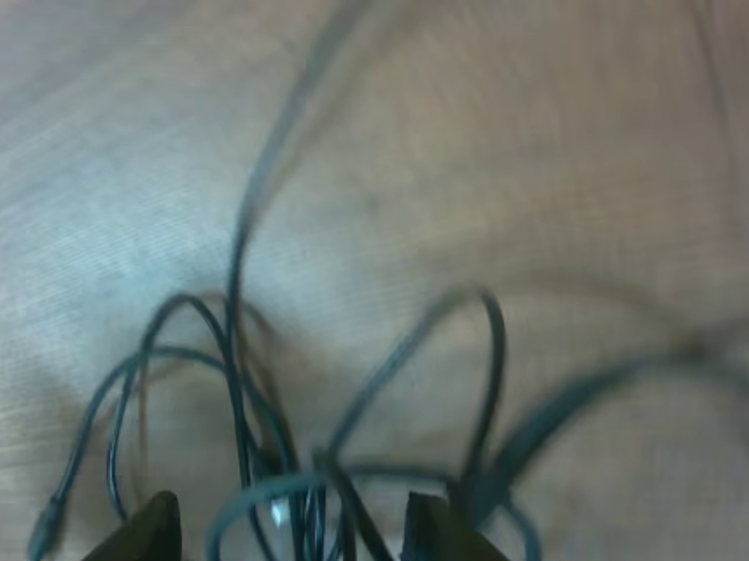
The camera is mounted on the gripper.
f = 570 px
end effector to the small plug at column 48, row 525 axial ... 13.9 cm
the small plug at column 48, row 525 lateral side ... Left
